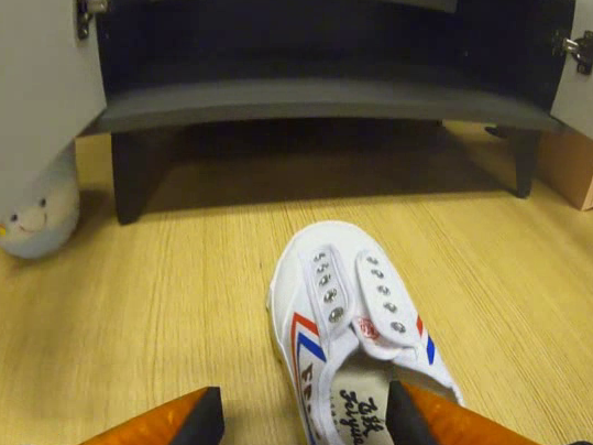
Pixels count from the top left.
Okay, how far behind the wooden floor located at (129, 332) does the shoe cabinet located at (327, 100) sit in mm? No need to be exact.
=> About 63 mm.
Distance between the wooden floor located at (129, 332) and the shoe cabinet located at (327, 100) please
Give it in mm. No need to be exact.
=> About 268 mm.
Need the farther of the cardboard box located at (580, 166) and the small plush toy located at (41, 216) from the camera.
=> The cardboard box.
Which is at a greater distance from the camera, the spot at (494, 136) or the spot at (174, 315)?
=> The spot at (494, 136).
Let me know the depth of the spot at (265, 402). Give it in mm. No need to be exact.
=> About 195 mm.
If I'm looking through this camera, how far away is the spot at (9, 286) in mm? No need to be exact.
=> About 251 mm.
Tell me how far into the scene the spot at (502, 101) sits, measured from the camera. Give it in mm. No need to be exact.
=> About 330 mm.
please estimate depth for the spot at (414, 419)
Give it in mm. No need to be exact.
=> About 108 mm.
